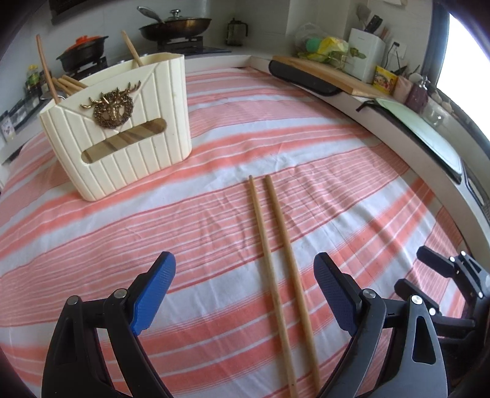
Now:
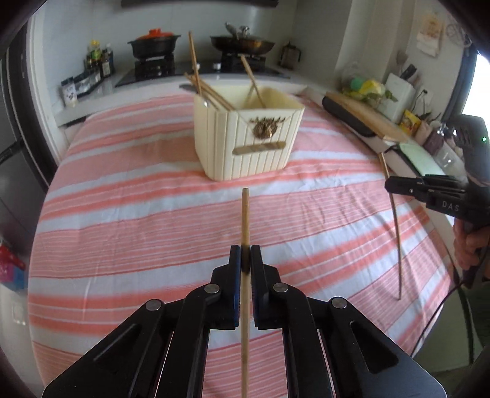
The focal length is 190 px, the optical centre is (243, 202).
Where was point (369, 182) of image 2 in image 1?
[339, 154]
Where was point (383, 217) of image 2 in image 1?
[367, 210]
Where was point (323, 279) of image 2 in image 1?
[232, 361]
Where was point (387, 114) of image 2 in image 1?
[356, 74]
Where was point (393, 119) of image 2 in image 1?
[364, 79]
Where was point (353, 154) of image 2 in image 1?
[311, 119]
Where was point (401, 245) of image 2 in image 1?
[401, 252]
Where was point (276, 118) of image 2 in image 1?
[122, 88]
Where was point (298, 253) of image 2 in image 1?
[186, 313]
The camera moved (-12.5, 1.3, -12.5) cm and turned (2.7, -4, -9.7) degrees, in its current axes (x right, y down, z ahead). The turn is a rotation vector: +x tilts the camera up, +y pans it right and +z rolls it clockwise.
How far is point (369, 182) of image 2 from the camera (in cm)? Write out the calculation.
Same point in image 1: (339, 154)
Lens distortion: too large to triangulate
Depth by eye ~ 37.6 cm
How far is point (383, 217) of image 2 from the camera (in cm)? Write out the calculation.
Same point in image 1: (367, 210)
Lens distortion: too large to triangulate
Depth by eye ~ 30.6 cm
